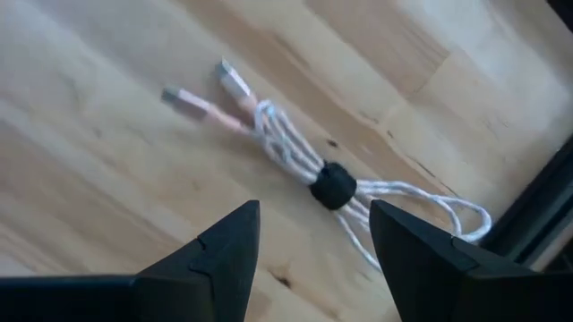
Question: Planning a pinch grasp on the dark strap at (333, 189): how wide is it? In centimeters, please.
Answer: 2 cm

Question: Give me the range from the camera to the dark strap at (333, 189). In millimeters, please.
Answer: 154 mm

